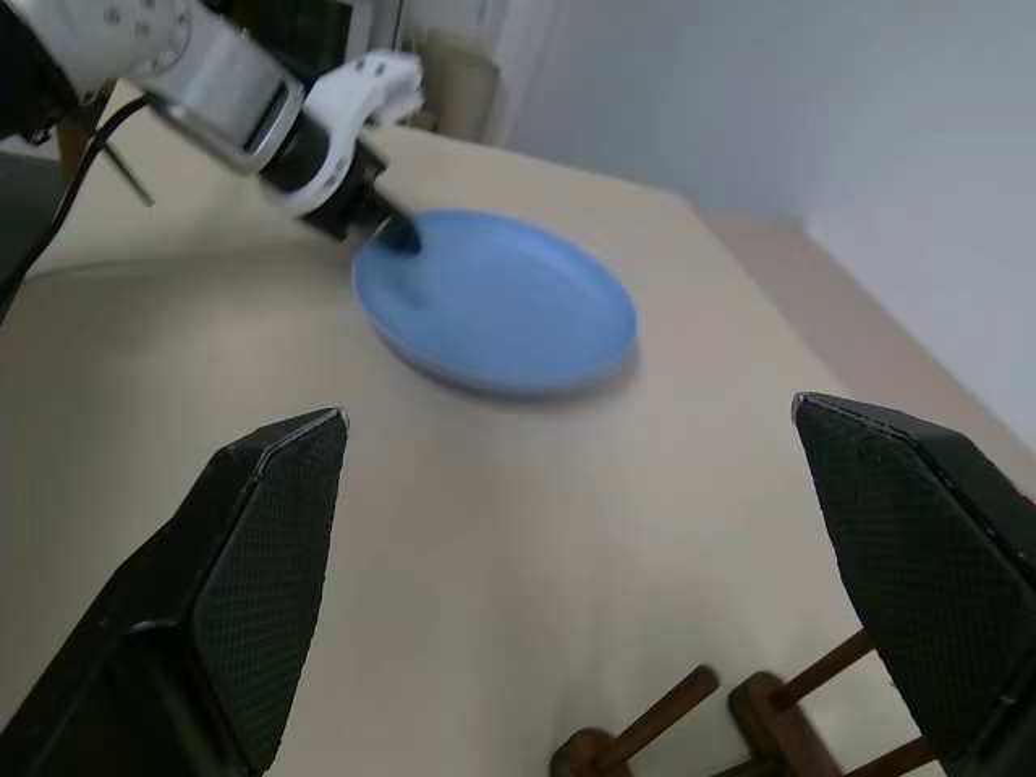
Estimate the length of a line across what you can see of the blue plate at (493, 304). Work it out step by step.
Physical size ≈ 20.3 cm
Opposite edges: (354, 265), (637, 346)
Size in pixels = √((637 - 354)² + (346 - 265)²) = 294 px
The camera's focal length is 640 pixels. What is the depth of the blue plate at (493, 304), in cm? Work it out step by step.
Distance = focal length · physical size / size in pixels = 640 · 20.3 / 294 = 44.2 cm
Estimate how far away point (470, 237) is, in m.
0.51
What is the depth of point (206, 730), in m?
0.06
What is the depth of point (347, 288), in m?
0.42
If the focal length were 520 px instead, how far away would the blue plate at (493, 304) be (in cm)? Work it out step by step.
Distance = focal length · physical size / size in pixels = 520 · 20.3 / 294 = 35.9 cm
